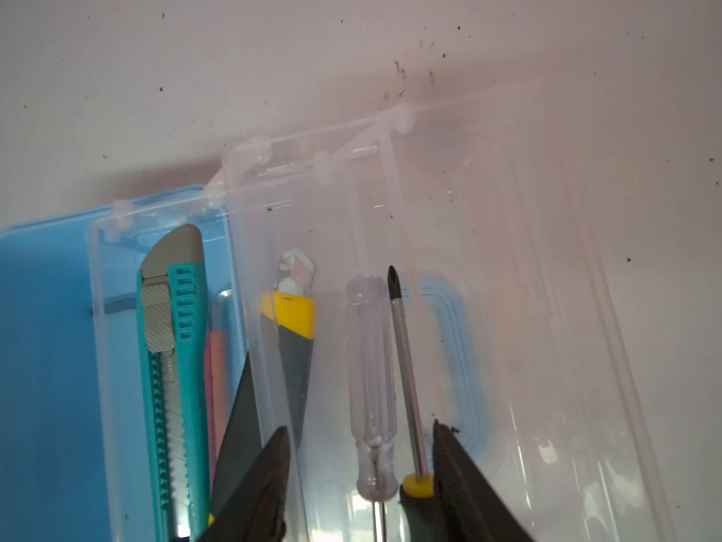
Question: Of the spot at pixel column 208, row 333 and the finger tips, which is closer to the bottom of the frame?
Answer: the finger tips

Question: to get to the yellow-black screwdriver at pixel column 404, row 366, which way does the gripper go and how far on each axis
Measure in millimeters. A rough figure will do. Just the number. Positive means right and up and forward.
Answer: 20, 4, 27

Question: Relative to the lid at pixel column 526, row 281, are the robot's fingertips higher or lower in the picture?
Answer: lower

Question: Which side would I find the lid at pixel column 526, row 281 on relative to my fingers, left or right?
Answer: right

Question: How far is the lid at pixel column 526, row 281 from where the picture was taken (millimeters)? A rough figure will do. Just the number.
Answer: 230

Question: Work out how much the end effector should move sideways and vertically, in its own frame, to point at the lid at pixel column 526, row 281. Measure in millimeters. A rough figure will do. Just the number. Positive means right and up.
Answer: 132, -23

